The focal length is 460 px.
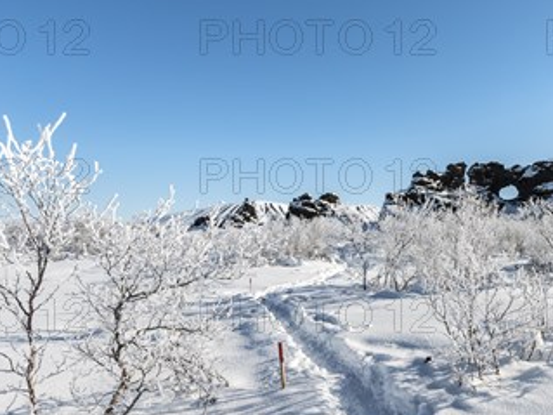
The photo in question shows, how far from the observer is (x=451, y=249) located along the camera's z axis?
8.23 meters

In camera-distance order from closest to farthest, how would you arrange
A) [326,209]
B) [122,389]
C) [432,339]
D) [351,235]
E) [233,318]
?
1. [122,389]
2. [432,339]
3. [233,318]
4. [351,235]
5. [326,209]

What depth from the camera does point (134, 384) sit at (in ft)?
19.4

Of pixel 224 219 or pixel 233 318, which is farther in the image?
pixel 233 318

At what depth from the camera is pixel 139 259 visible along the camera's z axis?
5.44 meters

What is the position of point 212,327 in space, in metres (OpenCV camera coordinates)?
(-0.79, 1.60, 6.36)

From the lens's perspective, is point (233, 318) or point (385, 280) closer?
point (233, 318)

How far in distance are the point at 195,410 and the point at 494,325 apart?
4.46 metres

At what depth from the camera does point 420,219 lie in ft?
58.7

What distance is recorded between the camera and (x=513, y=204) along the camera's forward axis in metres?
65.3

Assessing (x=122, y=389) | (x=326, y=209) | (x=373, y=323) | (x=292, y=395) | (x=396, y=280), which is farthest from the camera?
(x=326, y=209)

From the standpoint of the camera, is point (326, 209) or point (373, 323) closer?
point (373, 323)

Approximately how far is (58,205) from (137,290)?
1.24 metres

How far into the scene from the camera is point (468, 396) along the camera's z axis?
5656 mm

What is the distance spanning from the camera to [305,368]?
8353 mm

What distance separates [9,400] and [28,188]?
14.8ft

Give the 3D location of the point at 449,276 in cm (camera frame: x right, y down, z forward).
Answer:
(282, 114, 707)

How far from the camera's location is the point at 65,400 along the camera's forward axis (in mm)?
7456

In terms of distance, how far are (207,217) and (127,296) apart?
1431 mm

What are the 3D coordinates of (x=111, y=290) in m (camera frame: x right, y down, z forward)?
(-1.79, 0.96, 5.69)

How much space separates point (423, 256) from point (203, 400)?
33.8 ft

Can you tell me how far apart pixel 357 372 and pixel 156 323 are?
3783 mm

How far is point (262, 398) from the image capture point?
6944mm
